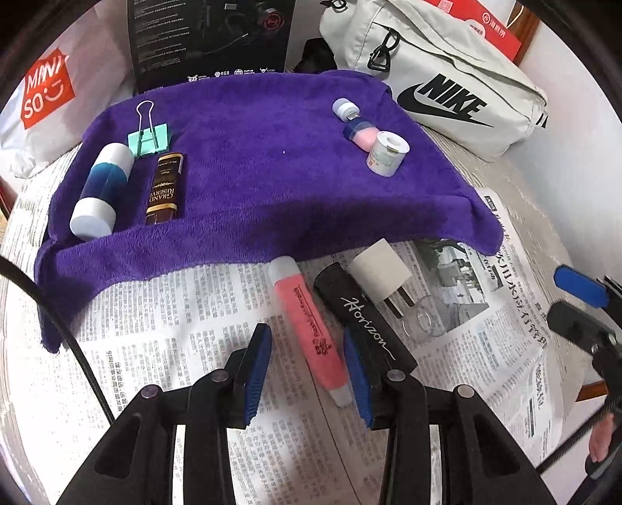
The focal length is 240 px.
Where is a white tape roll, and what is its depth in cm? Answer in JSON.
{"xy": [388, 154], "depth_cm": 16.9}
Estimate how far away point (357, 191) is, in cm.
17.7
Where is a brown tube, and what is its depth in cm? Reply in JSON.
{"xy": [165, 188], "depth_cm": 14.0}
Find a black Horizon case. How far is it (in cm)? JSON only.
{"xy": [364, 319], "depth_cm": 12.8}
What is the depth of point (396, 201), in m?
0.13
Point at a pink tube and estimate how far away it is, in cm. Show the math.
Location: (311, 330)
Opposite edges: (297, 338), (325, 325)
Size in the image = √((325 − 297)² + (338 − 325)²) = 31 px
Real size ≈ 1.6 cm
Depth = focal length × real size ÷ size in the image = 240 × 1.6 ÷ 31 = 12.4 cm
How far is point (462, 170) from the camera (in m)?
0.24
